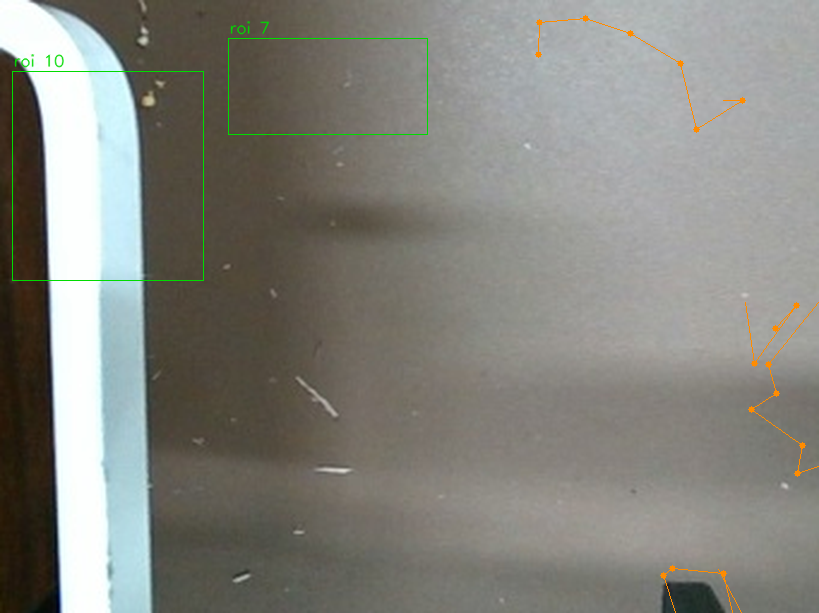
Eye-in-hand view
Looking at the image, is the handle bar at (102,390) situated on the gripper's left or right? left
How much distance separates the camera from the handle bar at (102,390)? about 11.9 centimetres
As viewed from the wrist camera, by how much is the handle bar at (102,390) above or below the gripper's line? up by 4.9 centimetres
